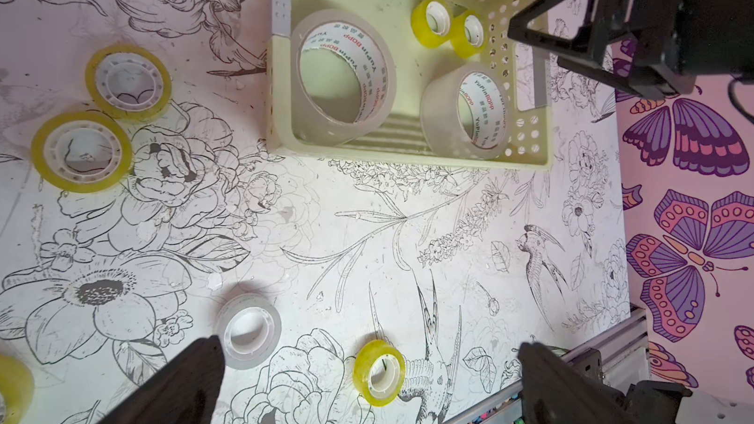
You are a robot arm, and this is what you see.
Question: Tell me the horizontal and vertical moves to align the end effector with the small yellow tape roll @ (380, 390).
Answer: right 1.1 cm; down 20.9 cm

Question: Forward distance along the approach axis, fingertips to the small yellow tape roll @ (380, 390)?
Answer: ~11.6 cm

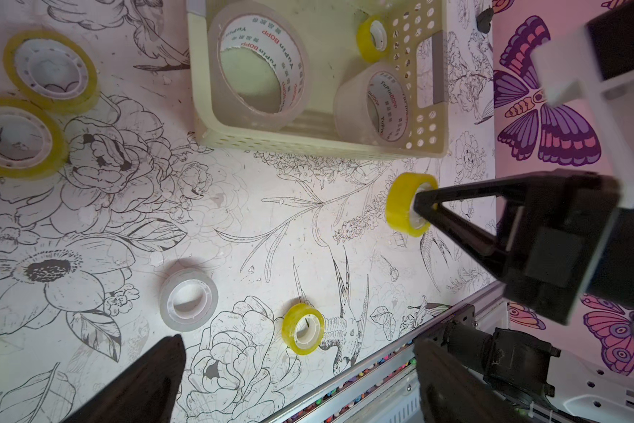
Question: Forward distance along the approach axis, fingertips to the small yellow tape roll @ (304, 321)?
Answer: ~14.2 cm

